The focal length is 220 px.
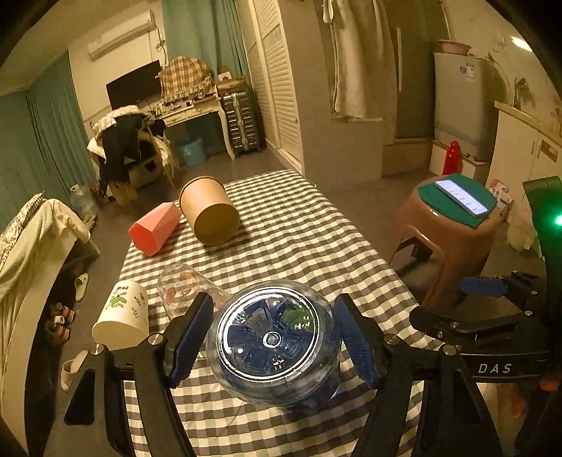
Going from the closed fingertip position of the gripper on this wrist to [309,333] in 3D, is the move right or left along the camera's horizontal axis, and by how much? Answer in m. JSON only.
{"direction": "right", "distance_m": 0.018}

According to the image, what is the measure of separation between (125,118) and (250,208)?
1.484 metres

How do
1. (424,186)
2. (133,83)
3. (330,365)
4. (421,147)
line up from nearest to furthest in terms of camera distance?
(330,365), (424,186), (421,147), (133,83)

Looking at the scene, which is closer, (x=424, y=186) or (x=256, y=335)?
(x=256, y=335)

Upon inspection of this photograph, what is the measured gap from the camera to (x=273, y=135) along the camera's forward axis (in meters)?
1.913

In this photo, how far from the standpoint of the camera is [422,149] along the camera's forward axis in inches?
53.37

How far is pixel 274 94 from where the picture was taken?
1.454 meters

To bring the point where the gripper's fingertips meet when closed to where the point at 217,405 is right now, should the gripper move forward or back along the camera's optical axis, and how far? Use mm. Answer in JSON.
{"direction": "forward", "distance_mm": 21}

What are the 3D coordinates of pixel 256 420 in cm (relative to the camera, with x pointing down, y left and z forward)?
(15.3, 1.4, 13.8)

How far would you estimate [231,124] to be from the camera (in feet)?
6.493

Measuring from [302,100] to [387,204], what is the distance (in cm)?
78.3

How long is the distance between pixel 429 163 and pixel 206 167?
2.237 meters

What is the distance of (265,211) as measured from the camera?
37.6 cm

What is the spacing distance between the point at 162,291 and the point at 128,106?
1.829 m

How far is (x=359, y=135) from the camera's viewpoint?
1.178 metres

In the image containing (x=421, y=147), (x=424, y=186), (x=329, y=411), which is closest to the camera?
(x=329, y=411)

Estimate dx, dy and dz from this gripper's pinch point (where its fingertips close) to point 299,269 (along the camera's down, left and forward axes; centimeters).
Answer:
(0.0, -3.3, 13.2)

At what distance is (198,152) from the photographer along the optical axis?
2.224 metres

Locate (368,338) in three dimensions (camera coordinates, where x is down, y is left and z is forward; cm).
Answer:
(3.8, -3.7, 7.2)

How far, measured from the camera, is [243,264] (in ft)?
0.942

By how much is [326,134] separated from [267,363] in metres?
1.290

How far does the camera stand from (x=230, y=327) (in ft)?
0.353

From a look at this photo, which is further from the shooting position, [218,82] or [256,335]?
[218,82]

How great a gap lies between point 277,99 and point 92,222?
7.057ft

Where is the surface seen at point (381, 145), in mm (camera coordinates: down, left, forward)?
(-656, -750, 1258)

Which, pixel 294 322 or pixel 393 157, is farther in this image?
pixel 393 157

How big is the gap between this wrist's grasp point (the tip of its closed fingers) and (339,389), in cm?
11.0
